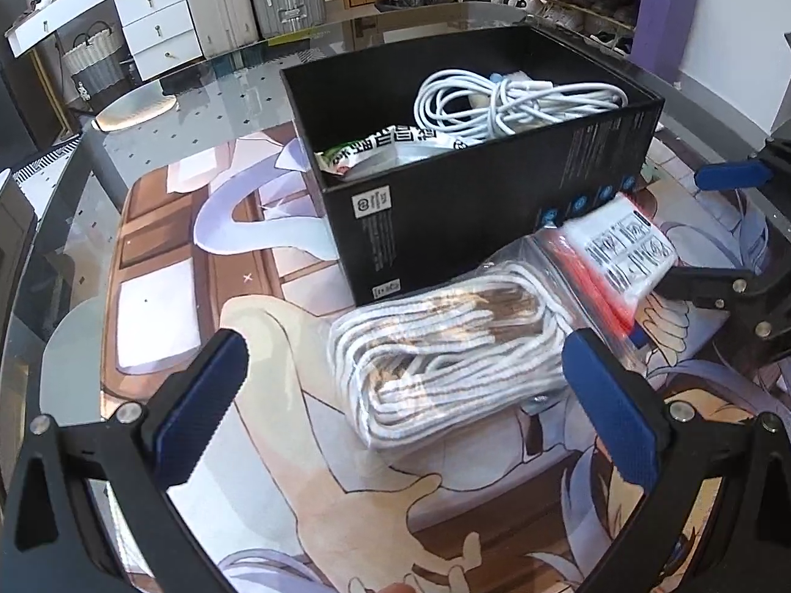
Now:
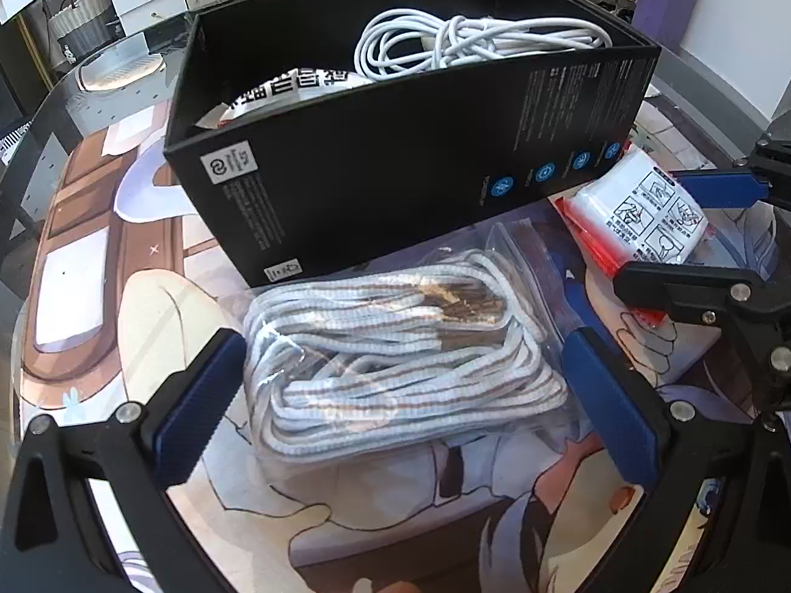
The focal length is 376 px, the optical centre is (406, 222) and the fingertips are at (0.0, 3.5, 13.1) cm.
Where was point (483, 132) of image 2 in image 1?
[540, 175]
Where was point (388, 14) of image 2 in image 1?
[440, 74]
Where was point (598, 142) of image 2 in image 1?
[619, 177]
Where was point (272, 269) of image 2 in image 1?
[378, 288]
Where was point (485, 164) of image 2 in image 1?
[540, 199]
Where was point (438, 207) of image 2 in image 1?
[504, 232]
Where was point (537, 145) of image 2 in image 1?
[575, 182]
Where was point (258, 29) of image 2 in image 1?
[334, 87]
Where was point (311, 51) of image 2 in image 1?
[378, 105]
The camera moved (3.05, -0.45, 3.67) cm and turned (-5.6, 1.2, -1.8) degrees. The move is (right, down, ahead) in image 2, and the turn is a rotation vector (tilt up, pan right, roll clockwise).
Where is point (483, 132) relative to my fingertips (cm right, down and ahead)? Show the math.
Match in image 1: (540, 175)
Lens distortion: too large to triangulate
Estimated depth ≈ 11.3 cm
Right of the camera = (x - centre x) · depth / focal length = (483 - 406) · 11.3 / 376 = 2.3 cm
Down from the camera = (y - centre y) · depth / focal length = (132 - 222) · 11.3 / 376 = -2.7 cm
Offset = (right, down, depth) - fingertips = (2.3, -2.7, 11.3) - (0.0, 3.5, 13.1) = (2.3, -6.2, -1.8) cm
Between the fingers? no
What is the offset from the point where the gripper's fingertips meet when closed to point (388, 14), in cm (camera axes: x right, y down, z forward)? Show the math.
Match in image 1: (440, 74)
Lens distortion: too large to triangulate
Estimated depth ≈ 17.5 cm
Right of the camera ≈ -0.9 cm
Down from the camera ≈ -10.9 cm
Offset = (right, down, depth) - fingertips = (-0.9, -10.9, 17.5) - (0.0, 3.5, 13.1) = (-0.9, -14.4, 4.4) cm
Between the fingers? no
